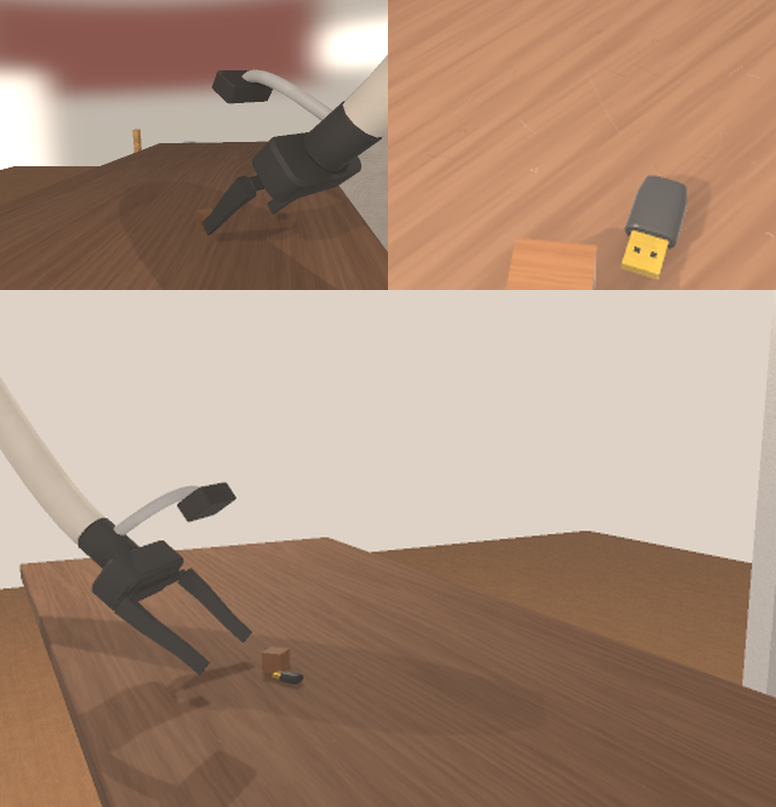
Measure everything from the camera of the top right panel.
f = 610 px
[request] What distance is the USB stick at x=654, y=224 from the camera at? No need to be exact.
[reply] 0.19 m
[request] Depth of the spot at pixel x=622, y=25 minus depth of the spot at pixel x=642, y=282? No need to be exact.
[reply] 0.06 m
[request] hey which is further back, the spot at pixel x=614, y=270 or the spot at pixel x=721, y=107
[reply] the spot at pixel x=721, y=107
